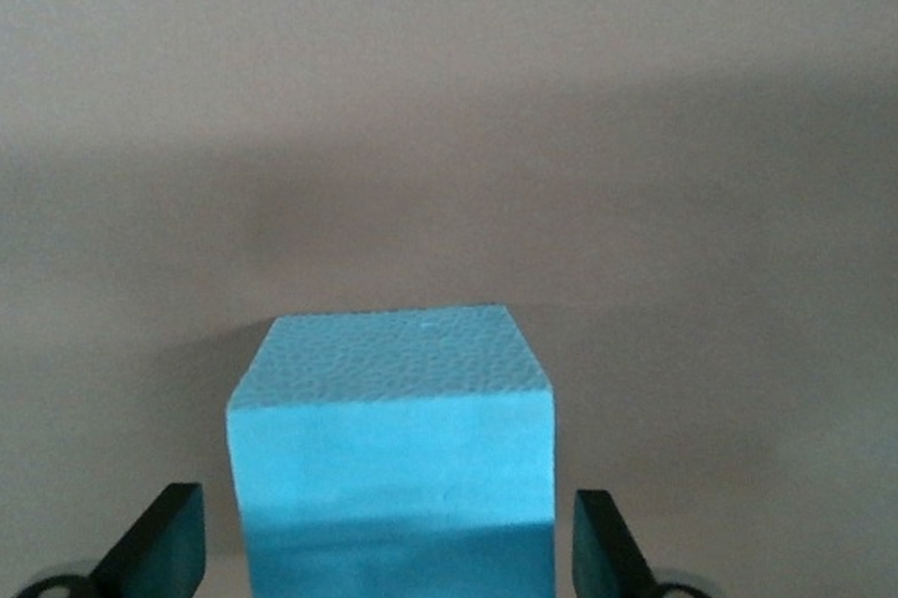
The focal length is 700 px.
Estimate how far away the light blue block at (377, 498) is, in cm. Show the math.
Physical size: about 5.5 cm
Opposite edges: (241, 506), (551, 489)
Apparent size = sqrt((551 - 241)^2 + (506 - 489)^2) = 310 px
Depth = focal length * physical size / apparent size = 700 * 5.5 / 310 = 12.4 cm
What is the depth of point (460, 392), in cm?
12.3
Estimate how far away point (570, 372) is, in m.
0.19
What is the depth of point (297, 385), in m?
0.13
